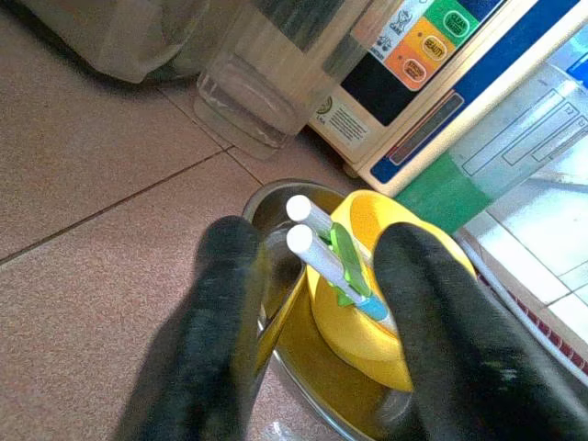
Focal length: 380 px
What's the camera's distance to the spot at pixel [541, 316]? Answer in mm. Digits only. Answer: 491
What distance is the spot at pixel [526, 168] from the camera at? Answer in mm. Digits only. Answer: 272
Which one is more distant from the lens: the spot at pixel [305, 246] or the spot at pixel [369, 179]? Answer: spot at pixel [369, 179]
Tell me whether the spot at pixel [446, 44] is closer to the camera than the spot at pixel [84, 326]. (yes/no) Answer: no
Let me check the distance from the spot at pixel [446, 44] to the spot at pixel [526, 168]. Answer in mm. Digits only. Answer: 107
